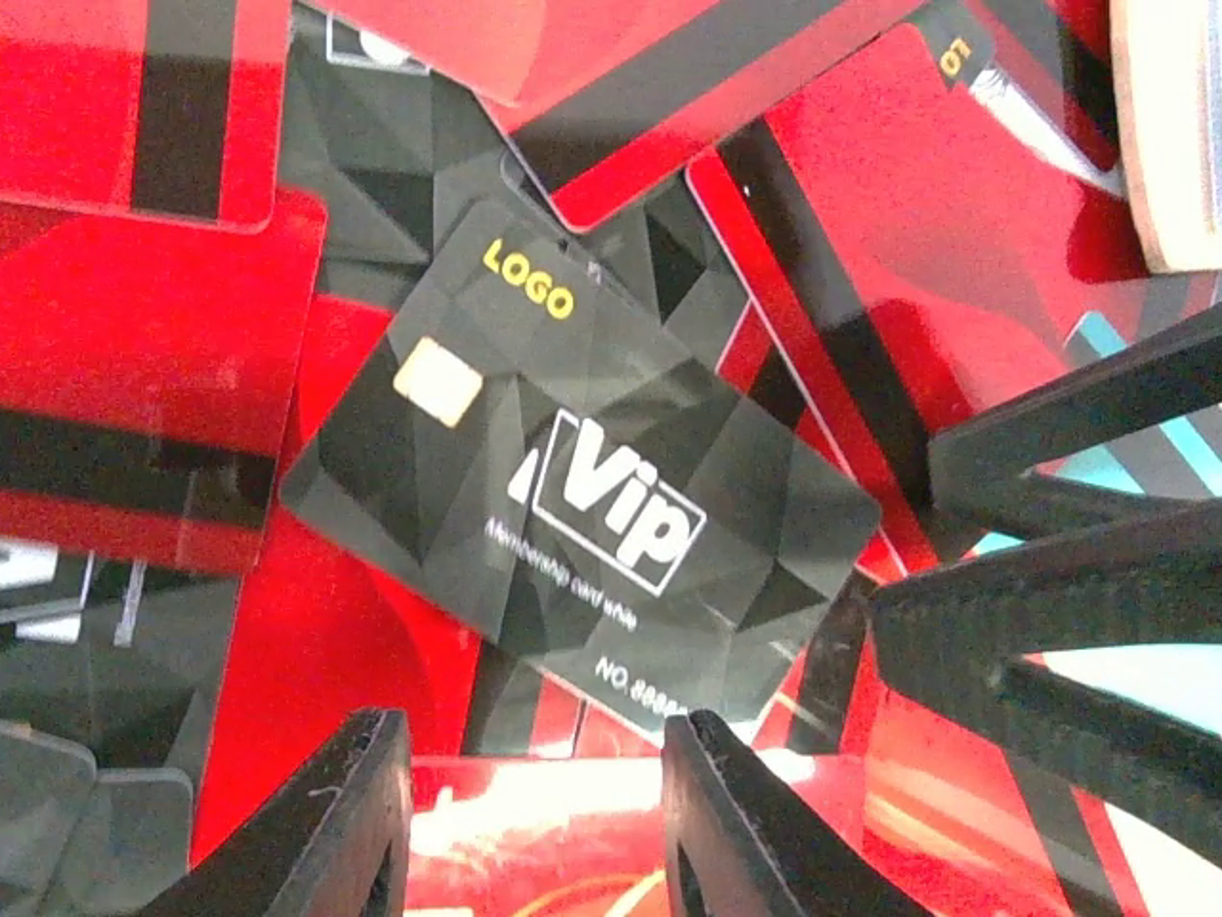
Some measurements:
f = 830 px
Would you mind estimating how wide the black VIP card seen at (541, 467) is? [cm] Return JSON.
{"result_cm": 5.5}
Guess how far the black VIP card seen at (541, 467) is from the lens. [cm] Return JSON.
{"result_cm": 12.7}
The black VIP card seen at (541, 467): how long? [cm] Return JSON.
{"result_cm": 8.2}
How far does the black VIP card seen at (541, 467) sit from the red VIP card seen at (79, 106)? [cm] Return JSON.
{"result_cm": 7.9}
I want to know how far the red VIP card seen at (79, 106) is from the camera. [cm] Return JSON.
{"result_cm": 10.7}
